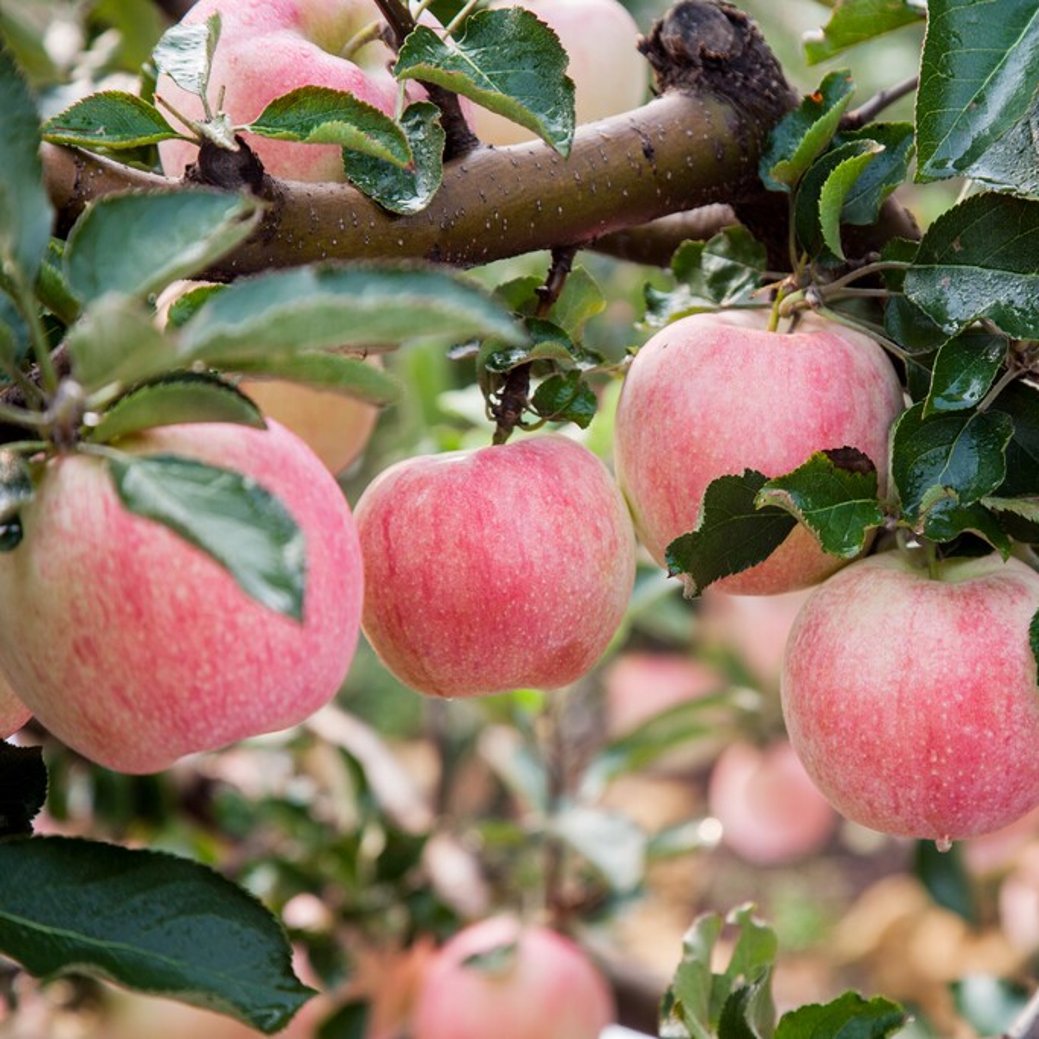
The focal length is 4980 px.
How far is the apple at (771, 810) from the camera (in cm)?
272.3
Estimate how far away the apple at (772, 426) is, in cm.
123.7
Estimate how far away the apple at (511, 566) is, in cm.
123.7
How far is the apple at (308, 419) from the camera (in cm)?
136.6
